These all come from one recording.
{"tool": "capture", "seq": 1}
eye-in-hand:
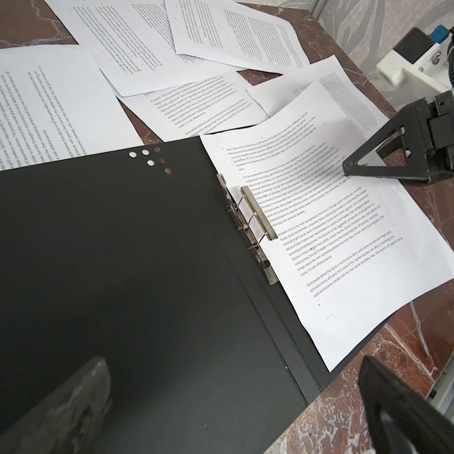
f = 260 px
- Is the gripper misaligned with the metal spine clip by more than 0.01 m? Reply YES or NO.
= YES
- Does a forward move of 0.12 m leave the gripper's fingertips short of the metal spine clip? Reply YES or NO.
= YES
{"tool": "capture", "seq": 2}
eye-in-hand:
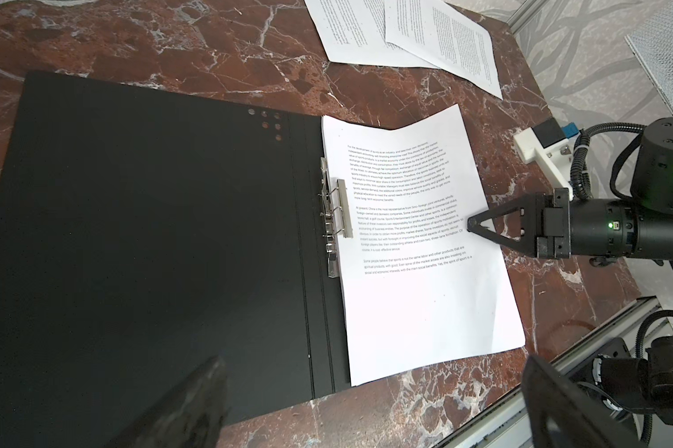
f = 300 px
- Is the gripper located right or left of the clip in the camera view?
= right
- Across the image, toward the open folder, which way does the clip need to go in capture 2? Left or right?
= left
